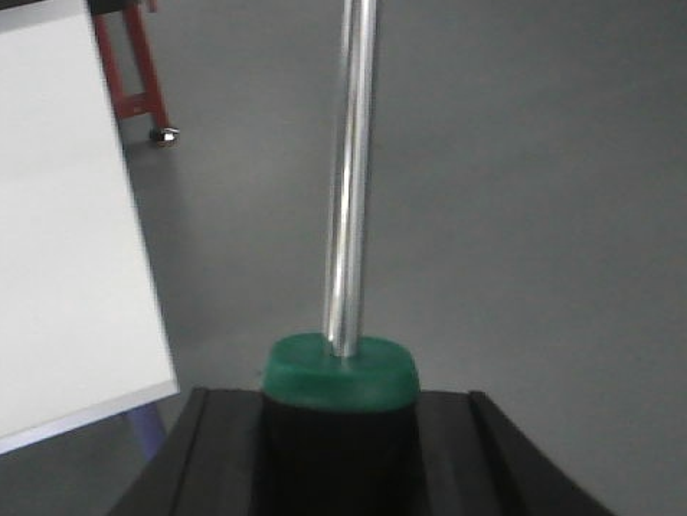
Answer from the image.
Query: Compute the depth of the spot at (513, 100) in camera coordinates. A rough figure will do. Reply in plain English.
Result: Close to 7 feet.
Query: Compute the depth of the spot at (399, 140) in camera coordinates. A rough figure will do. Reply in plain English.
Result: The camera is 6 feet from the spot at (399, 140).
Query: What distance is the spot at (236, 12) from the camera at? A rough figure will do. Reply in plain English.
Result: 8 feet.
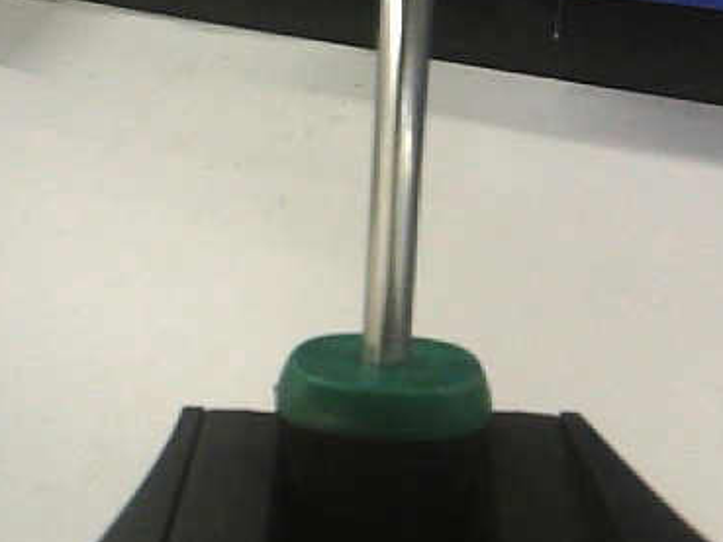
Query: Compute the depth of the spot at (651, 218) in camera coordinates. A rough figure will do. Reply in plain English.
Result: Close to 2 feet.
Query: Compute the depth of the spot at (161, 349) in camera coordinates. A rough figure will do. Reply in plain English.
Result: The camera is 2 feet from the spot at (161, 349).
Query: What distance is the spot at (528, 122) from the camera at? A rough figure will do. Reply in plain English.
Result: 2 feet.
